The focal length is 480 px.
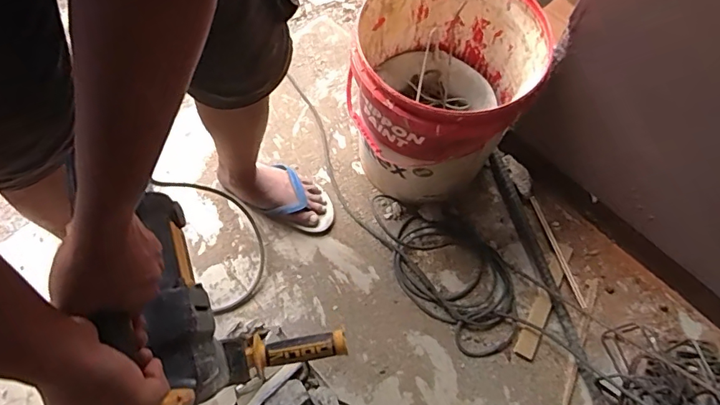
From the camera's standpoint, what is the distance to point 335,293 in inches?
37.94

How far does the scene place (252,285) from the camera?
96.3 cm

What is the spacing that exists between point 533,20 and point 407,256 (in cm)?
48.9

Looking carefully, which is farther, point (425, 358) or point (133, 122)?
point (425, 358)

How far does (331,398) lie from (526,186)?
590 mm

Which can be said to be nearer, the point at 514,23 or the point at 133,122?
the point at 133,122

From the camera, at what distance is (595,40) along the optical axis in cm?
71.5

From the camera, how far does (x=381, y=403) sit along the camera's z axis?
2.888ft

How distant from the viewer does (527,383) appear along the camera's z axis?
0.914 m

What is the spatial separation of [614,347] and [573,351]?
0.097 metres

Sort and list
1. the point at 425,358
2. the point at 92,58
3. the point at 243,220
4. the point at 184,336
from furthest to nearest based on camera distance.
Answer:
the point at 243,220 → the point at 425,358 → the point at 184,336 → the point at 92,58

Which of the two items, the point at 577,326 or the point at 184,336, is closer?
the point at 184,336

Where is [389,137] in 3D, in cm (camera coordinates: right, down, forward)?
(5.0, -11.3, 83.0)

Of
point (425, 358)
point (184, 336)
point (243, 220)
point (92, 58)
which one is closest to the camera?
point (92, 58)

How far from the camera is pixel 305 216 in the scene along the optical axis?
99.9 centimetres

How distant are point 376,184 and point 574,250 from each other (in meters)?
0.432

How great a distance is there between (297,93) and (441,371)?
0.698 meters

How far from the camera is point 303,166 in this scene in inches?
42.44

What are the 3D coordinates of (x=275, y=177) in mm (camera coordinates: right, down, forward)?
(-178, -52, 1004)

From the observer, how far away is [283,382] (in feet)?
2.867

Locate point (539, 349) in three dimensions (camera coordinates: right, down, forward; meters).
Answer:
(0.340, 0.279, 0.937)

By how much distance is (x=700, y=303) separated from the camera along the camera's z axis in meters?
0.977

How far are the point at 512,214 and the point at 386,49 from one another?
1.432ft
